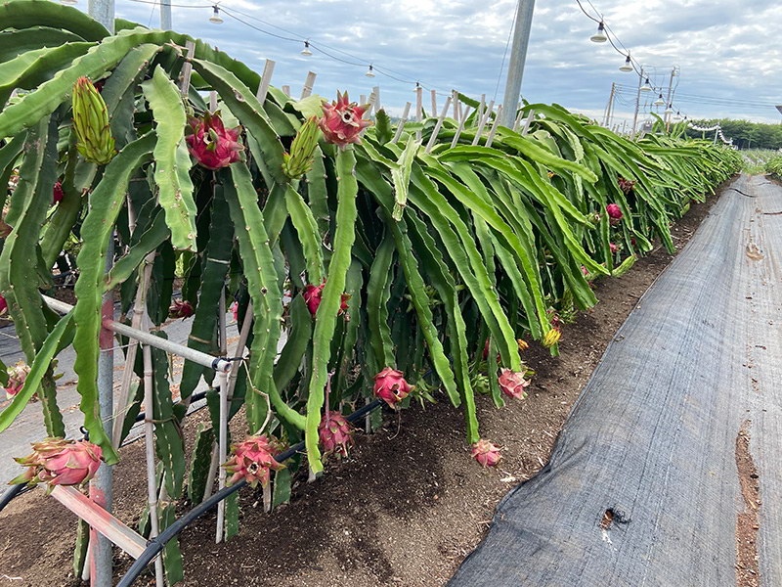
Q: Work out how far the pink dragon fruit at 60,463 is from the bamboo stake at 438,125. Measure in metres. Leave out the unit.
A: 1.490
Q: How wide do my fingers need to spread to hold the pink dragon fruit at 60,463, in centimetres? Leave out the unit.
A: 8.5
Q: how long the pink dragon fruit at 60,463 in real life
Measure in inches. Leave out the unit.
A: 6.8
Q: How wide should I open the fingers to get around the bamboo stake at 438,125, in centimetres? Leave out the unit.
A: 2.3
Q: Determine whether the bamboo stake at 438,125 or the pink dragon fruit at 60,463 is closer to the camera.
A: pink dragon fruit
